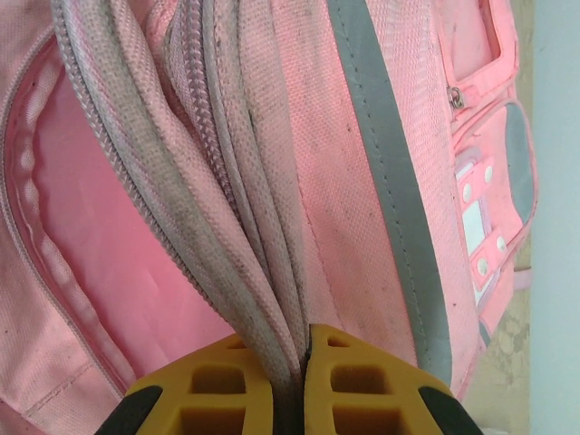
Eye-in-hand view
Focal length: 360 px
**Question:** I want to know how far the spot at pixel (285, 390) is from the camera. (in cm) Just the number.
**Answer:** 7

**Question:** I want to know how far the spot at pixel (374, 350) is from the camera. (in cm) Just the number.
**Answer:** 8

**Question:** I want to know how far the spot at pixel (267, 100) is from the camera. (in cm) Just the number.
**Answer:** 7

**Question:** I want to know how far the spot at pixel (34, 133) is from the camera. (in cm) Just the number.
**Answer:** 14

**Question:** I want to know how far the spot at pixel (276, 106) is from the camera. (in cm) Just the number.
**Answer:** 7

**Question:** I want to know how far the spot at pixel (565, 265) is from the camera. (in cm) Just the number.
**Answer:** 49

